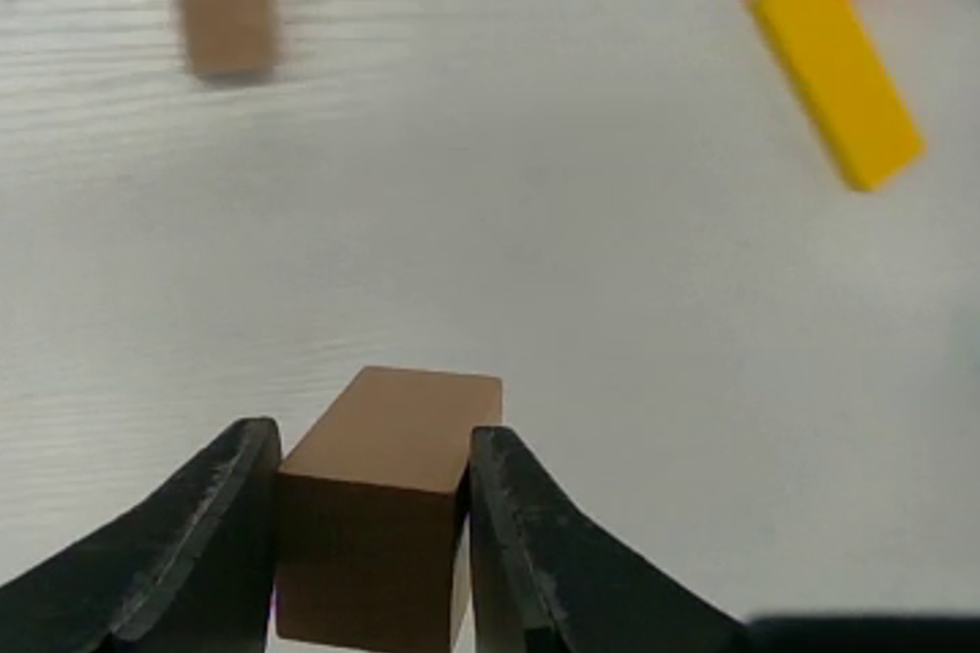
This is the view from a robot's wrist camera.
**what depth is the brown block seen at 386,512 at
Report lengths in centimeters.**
~13.4 cm.

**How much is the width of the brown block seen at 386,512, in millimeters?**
~24 mm.

